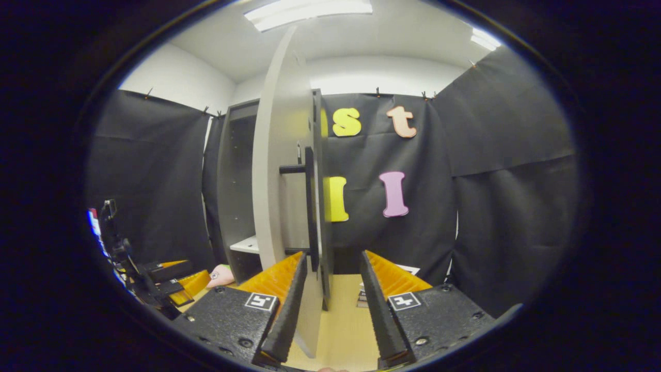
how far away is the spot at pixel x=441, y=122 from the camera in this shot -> 84.1 centimetres.
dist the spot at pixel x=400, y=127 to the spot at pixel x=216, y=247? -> 157.3 centimetres.
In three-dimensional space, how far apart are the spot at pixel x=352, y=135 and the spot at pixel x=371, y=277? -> 94.7 centimetres.
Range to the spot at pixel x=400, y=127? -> 89.9 centimetres.
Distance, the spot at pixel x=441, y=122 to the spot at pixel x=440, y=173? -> 40.6 centimetres.
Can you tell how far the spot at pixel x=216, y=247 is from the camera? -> 93.0 centimetres.
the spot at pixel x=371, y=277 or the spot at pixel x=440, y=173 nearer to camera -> The spot at pixel x=371, y=277.
